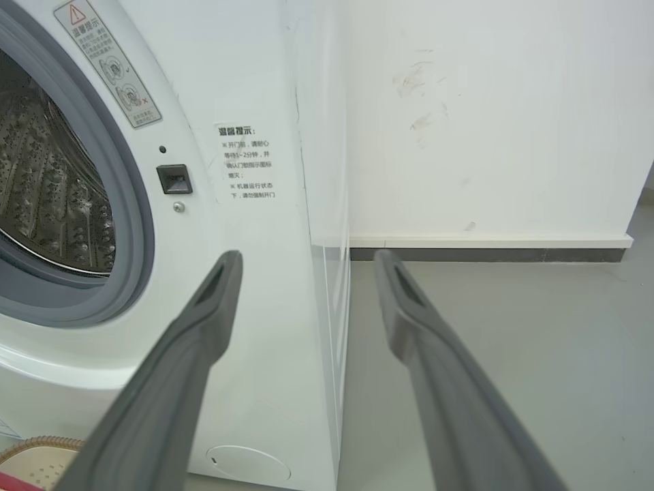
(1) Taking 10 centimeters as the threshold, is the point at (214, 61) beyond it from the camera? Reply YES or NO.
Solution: YES
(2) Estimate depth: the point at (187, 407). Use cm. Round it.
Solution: 7 centimeters
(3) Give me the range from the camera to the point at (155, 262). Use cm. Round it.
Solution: 29 centimeters
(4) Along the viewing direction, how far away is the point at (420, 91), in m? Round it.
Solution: 0.74 meters
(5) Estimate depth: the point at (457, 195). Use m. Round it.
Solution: 0.86 meters
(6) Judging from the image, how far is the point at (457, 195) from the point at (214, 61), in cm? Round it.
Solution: 78 centimeters
